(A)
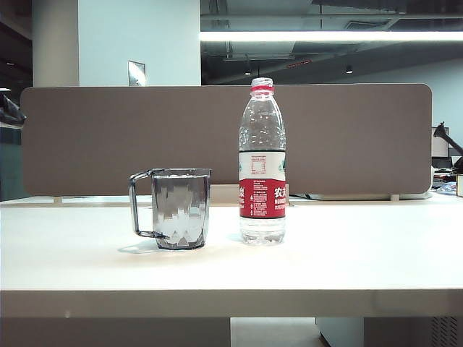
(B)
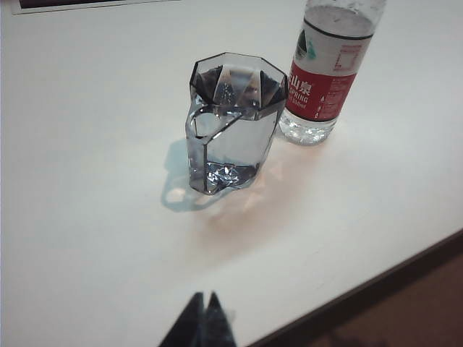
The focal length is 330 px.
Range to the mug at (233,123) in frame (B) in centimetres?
Depth: 24.8 centimetres.
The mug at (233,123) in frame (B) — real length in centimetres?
Around 12.2 centimetres long.
